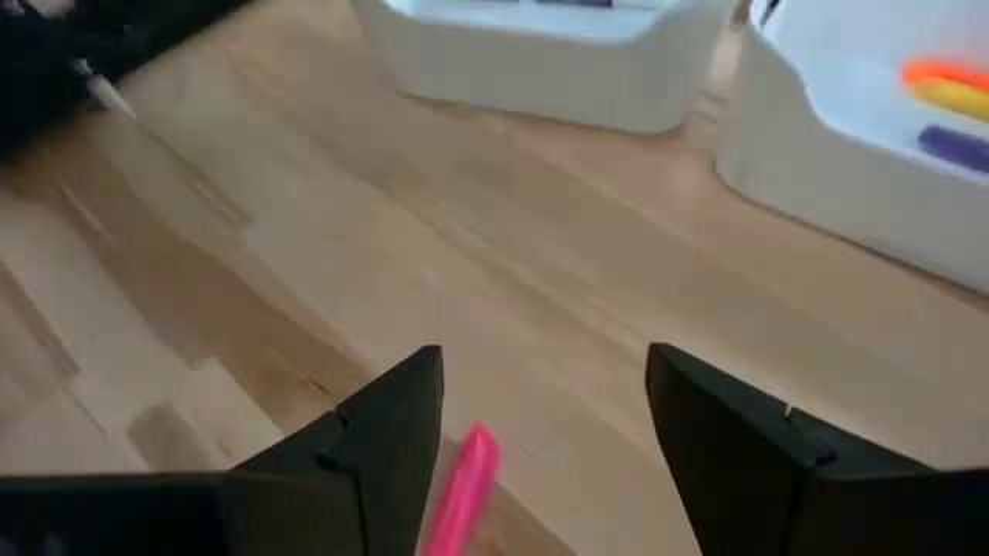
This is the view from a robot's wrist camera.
**Question:** If the arm picks up objects in order from the left of the image to the right, which does it grab first, the purple marker located at column 952, row 145 or the pink marker located at column 479, row 457?
**Answer:** The pink marker.

**Question:** Suppose the purple marker located at column 952, row 145 gets nudged to the left in the picture; would it end up more centred?
**Answer:** Yes.

**Question:** From the camera's view, which side of the yellow marker located at column 946, row 93 should you push, right or left, to slide it away from the pink marker located at column 479, row 457?
**Answer:** Left.

